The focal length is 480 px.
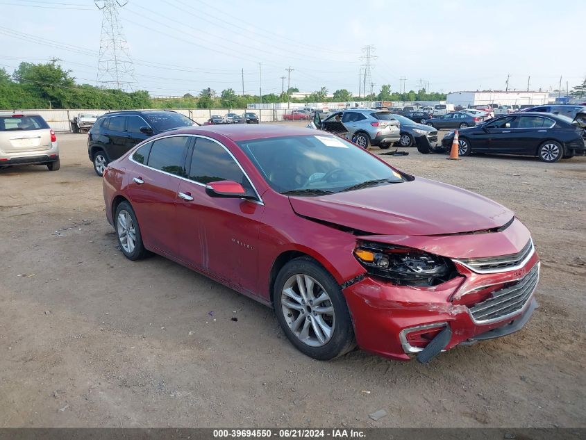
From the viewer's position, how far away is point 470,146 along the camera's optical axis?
1655cm

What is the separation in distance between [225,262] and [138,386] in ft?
4.39

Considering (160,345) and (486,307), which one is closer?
(486,307)

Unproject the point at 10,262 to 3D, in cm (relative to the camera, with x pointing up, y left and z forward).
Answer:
(-53, 351, 599)

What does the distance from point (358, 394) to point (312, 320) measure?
632 mm

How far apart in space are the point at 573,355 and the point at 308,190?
93.1 inches

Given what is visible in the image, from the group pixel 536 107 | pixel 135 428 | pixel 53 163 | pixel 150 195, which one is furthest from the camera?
pixel 536 107

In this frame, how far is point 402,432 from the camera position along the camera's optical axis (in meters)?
2.85

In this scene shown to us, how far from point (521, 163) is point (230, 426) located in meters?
14.2

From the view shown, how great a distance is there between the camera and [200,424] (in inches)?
116

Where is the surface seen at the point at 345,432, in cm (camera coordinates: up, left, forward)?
(-126, -31, 287)

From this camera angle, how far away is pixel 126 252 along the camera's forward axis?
6.00 metres

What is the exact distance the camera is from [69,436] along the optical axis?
9.39ft

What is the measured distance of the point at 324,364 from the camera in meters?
3.56

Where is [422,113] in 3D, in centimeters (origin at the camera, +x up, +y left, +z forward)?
(873, -1065, 3963)

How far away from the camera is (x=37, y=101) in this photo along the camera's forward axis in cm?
6241

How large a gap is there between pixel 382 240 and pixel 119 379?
2.09 meters

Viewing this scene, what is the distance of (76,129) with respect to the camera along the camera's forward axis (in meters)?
40.7

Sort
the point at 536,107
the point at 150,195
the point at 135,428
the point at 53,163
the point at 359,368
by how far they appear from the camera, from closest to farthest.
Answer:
the point at 135,428 < the point at 359,368 < the point at 150,195 < the point at 53,163 < the point at 536,107

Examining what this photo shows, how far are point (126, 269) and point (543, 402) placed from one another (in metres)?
4.47

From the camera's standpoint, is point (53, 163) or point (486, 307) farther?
point (53, 163)

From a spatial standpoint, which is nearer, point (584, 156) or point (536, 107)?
point (584, 156)

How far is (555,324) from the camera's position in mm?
4084
